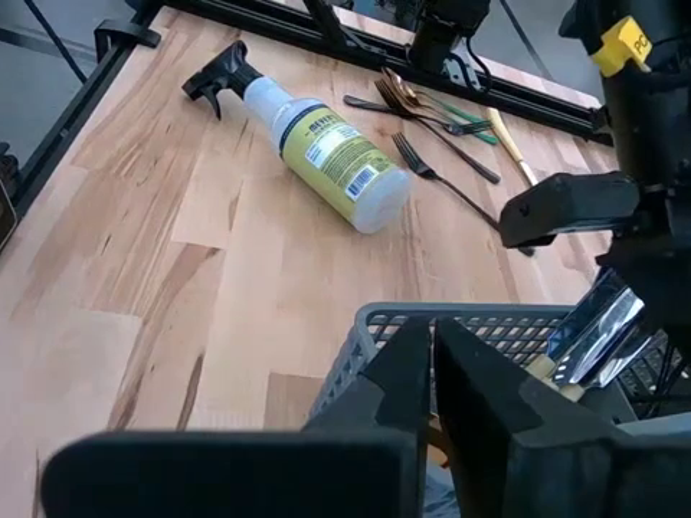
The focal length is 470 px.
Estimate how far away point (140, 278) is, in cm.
33.1
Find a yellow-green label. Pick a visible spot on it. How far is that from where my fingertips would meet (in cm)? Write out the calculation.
Where the fingertips would meet: pixel (435, 337), depth ≈ 10.9 cm
Yellow-green label: pixel (327, 144), depth ≈ 41.0 cm
Forward = object depth - fingertip depth = 41.0 - 10.9 = 30.1 cm
Right of the fingertips ≈ -6.5 cm
Down from the fingertips ≈ -11.7 cm
Straight-line distance = √(forward² + right² + down²) = √(30.1² + (-6.5)² + (-11.7)²) = 32.9 cm
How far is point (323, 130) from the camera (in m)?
0.416
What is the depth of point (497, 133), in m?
0.665
